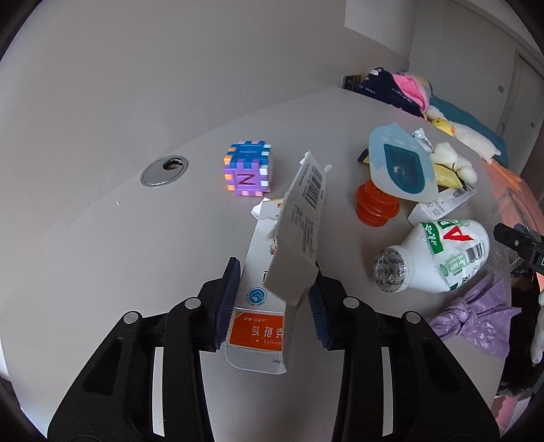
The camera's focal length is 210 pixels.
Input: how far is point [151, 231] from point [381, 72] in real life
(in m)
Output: around 0.822 metres
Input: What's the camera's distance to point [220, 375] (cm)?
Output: around 9.8 centimetres
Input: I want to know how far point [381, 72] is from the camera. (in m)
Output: around 0.544 metres
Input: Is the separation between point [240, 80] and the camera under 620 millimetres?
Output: yes
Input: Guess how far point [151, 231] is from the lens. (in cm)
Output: around 17.2 centimetres
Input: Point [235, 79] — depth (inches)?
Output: around 11.1 inches
